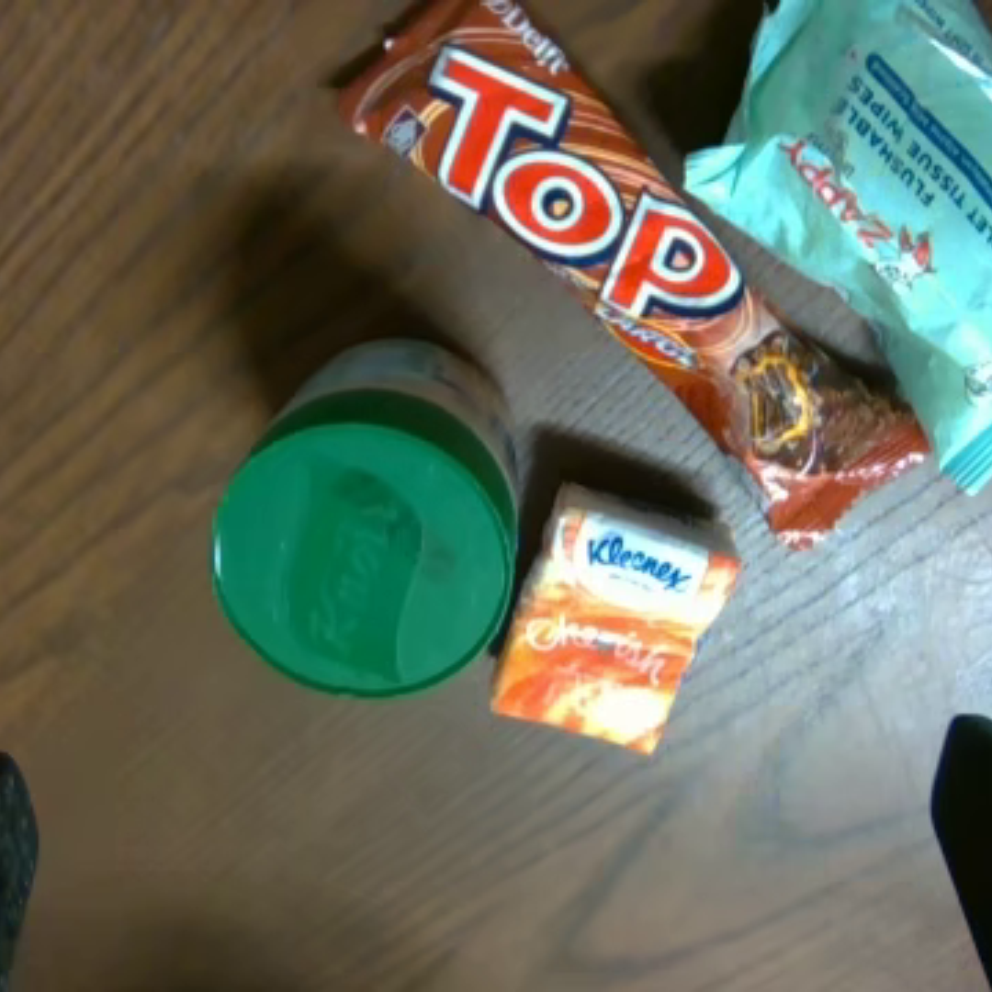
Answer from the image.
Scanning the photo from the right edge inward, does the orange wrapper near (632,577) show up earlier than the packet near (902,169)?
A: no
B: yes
A
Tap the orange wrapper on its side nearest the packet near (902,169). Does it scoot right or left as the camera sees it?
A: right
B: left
B
